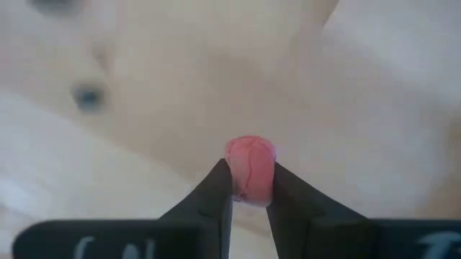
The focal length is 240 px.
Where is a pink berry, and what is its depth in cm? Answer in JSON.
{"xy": [251, 167], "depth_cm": 9.0}
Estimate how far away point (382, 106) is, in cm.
15.9
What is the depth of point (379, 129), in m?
0.163
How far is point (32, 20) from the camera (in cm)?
15.5
